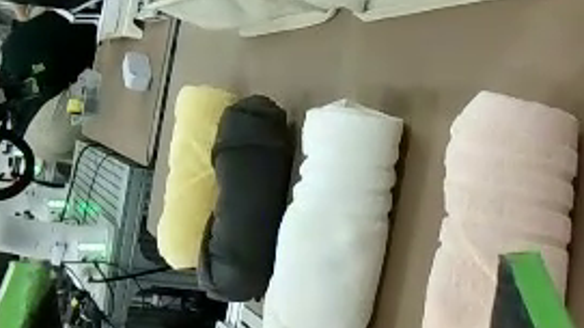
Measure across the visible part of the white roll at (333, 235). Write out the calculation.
True size ~ 8.3 cm
Edge pixels: (280, 224), (383, 247)
Size in the image = sqrt((383 - 280)**2 + (247 - 224)**2) = 106 px
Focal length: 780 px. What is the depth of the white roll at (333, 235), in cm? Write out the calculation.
Distance from the camera = focal length * true size / size in the image = 780 * 8.3 / 106 = 61.1 cm
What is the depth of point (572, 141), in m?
0.44
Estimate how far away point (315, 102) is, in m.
0.80
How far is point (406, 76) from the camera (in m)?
0.65
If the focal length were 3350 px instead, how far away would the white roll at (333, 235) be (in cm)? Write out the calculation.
Distance from the camera = focal length * true size / size in the image = 3350 * 8.3 / 106 = 262.3 cm
